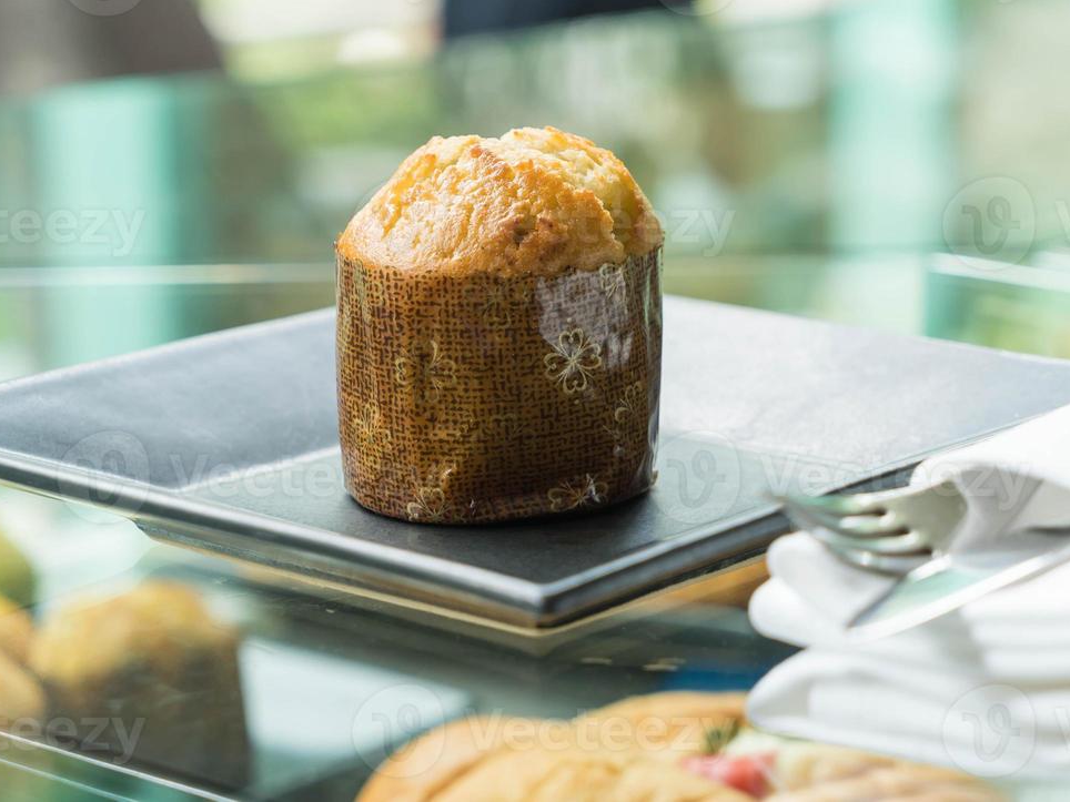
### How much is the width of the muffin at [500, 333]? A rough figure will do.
Around 3 inches, I'd say.

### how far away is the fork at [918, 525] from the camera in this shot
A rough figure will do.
It's roughly 24 inches from the lens.

